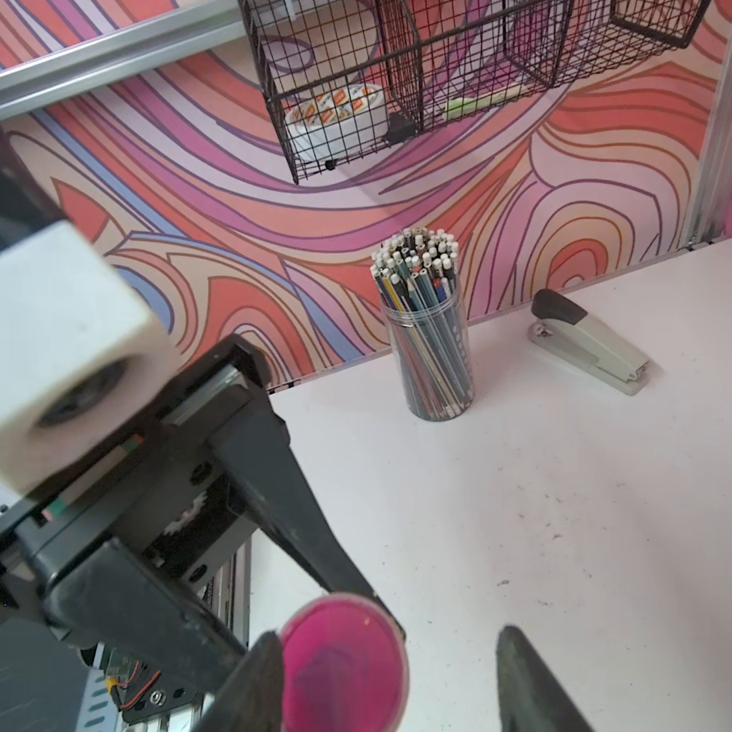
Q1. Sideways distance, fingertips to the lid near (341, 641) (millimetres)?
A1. left: 13 millimetres

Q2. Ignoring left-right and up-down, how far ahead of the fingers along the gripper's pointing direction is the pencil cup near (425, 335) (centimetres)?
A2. 36.4 centimetres

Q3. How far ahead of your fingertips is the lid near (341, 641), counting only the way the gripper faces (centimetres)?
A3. 0.7 centimetres

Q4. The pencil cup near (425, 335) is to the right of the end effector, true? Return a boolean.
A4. true

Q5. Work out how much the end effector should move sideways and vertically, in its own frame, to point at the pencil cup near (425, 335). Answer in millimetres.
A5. right: 29 millimetres and down: 61 millimetres

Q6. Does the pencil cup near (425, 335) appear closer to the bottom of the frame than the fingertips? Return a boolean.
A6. false

